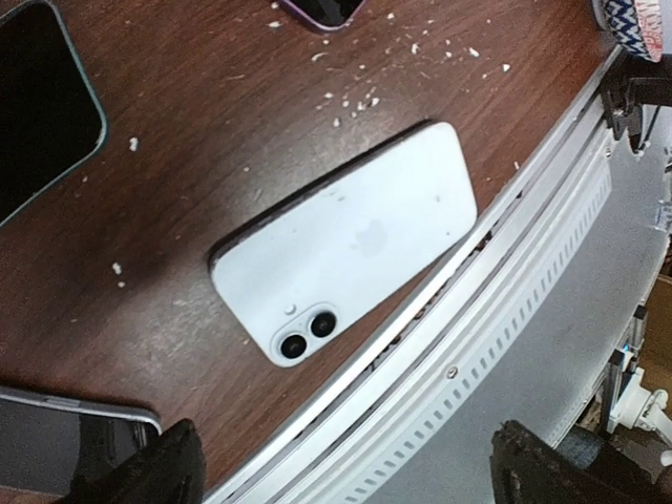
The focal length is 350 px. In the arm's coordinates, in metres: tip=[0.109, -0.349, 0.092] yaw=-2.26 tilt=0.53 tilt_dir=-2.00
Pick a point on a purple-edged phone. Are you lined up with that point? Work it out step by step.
Purple-edged phone: at (328, 15)
Where the gripper would land: (266, 334)
Offset right in the image ≈ 0.032 m
Offset up in the image ≈ 0.143 m
Image right, in the arm's axes = (cos(yaw), sin(yaw)) = (cos(-2.26), sin(-2.26)) = (-0.636, -0.772)
Image up, in the arm's axes = (-sin(yaw), cos(yaw)) = (0.772, -0.636)
Move = offset right * image right + offset up * image up = 0.032 * (-0.636, -0.772) + 0.143 * (0.772, -0.636) = (0.090, -0.116) m
Target = tip + move = (0.109, -0.349) + (0.090, -0.116) = (0.199, -0.465) m
Distance to move = sqrt(0.090^2 + (-0.116)^2) = 0.147 m
Lined up (within 0.02 m)? 0.147 >= 0.02, so no
